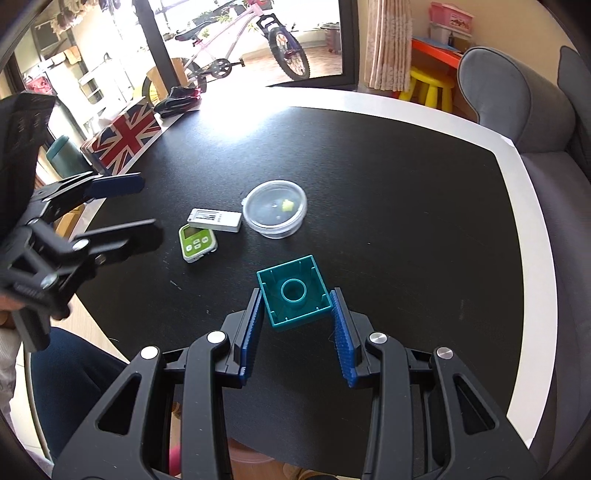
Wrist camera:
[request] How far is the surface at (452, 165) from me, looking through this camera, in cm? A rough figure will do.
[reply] About 24 centimetres
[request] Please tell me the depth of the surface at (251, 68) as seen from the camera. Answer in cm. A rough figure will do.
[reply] About 174 centimetres
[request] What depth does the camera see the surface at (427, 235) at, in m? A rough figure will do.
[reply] About 0.20 metres
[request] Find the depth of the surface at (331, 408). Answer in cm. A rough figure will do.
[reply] About 13 centimetres
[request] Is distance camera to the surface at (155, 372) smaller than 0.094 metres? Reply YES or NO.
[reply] YES
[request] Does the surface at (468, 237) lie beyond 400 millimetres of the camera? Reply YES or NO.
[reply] NO
